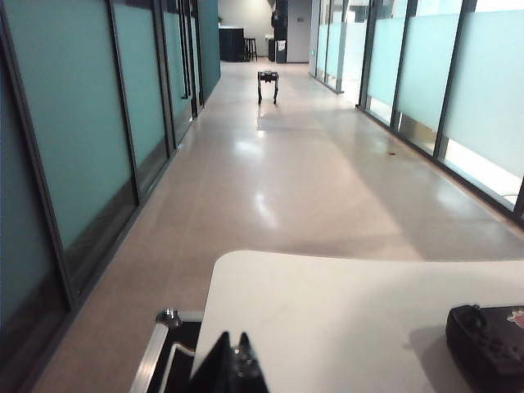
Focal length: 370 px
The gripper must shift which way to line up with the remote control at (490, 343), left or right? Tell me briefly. Confirmed: right.
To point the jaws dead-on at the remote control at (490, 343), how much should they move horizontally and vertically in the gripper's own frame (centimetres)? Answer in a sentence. The gripper should go 24.1 centimetres to the right and 24.7 centimetres down.
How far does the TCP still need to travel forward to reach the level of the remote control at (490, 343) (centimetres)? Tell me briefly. 20.8 centimetres more.
